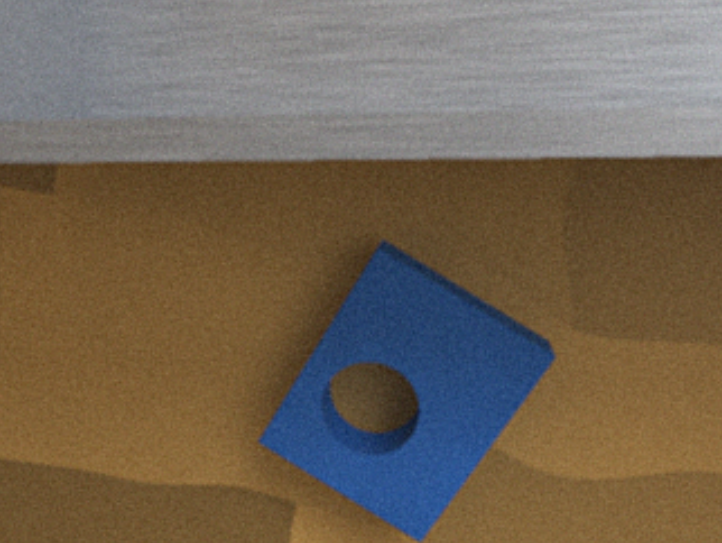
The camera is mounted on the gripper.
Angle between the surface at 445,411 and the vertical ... 90°
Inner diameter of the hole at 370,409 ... 2.5 centimetres
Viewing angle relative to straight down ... 12°
